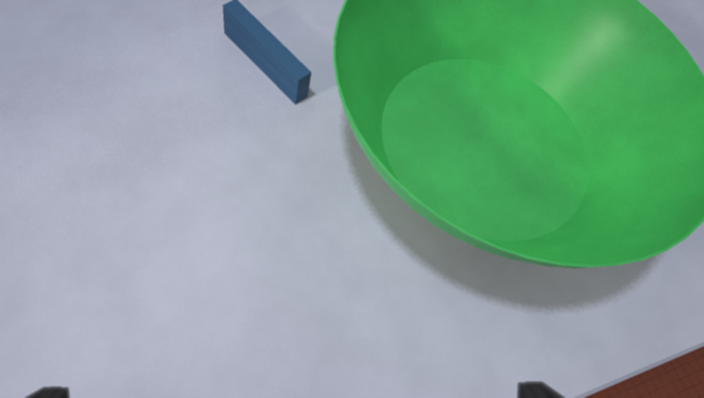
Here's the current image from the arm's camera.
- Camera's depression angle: 60 deg
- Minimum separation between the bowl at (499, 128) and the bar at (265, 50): 2.7 centimetres
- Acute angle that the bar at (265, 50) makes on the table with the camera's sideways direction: 47 deg
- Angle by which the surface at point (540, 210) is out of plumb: 90 deg
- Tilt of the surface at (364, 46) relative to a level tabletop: 58 deg
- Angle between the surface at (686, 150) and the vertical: 26 deg
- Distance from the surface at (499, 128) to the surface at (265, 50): 14.3 centimetres
